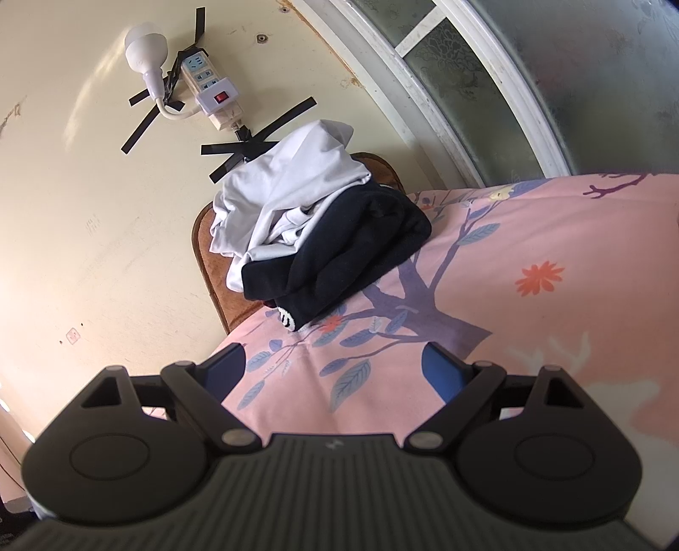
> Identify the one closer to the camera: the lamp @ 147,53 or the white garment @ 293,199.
The white garment is closest.
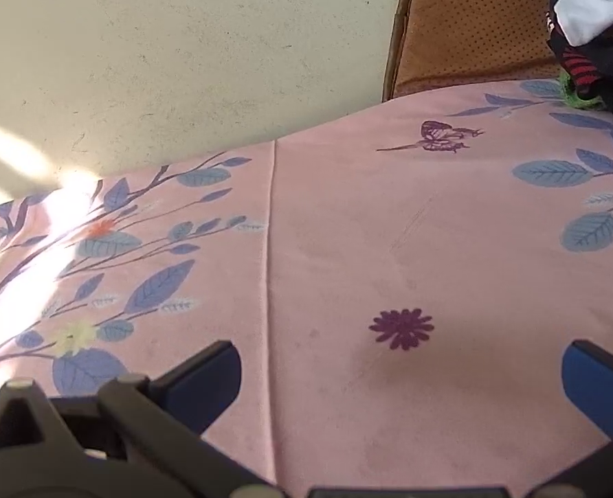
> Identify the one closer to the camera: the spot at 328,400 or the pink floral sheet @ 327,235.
The spot at 328,400 is closest.
